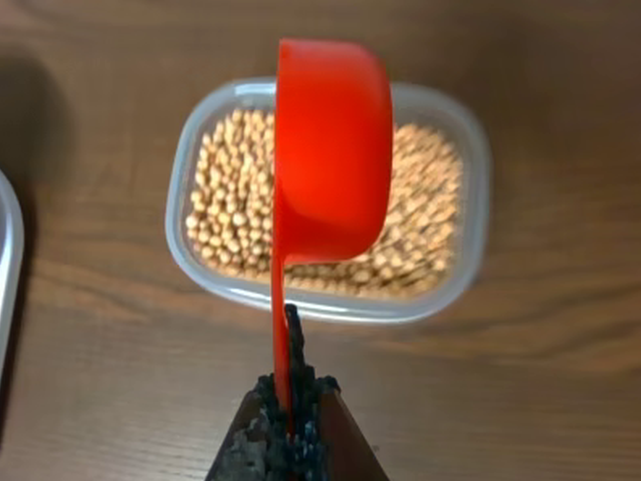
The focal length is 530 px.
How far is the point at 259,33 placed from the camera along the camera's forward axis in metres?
0.363

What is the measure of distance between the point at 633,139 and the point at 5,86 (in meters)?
0.435

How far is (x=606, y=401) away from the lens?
29.8 cm

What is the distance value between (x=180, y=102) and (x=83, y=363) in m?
0.193

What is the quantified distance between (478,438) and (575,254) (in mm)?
119

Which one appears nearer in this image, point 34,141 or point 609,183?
point 609,183

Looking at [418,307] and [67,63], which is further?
[67,63]

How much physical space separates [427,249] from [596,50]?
0.173 m

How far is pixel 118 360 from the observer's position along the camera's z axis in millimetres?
340

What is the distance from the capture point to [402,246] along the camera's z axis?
0.279m

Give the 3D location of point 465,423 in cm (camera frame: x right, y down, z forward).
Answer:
(8.2, 10.5, 30.6)

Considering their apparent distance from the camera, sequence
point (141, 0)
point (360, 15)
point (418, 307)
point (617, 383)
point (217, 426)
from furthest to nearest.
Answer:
point (141, 0) → point (360, 15) → point (217, 426) → point (617, 383) → point (418, 307)

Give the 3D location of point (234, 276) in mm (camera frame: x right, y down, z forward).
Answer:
(-45, 19, 274)

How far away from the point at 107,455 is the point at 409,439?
193mm

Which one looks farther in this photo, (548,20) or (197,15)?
(197,15)

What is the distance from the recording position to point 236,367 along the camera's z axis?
1.076ft

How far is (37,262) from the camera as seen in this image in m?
0.359

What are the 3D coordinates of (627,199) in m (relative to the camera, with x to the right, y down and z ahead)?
(0.175, -0.024, 0.314)

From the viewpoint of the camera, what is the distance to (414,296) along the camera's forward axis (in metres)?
0.261

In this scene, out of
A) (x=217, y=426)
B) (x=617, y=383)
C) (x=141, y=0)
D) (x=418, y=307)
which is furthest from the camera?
(x=141, y=0)

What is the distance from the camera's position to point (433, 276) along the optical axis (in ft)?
0.866

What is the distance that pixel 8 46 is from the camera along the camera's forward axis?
39.2 cm

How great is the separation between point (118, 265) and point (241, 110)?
0.145 meters
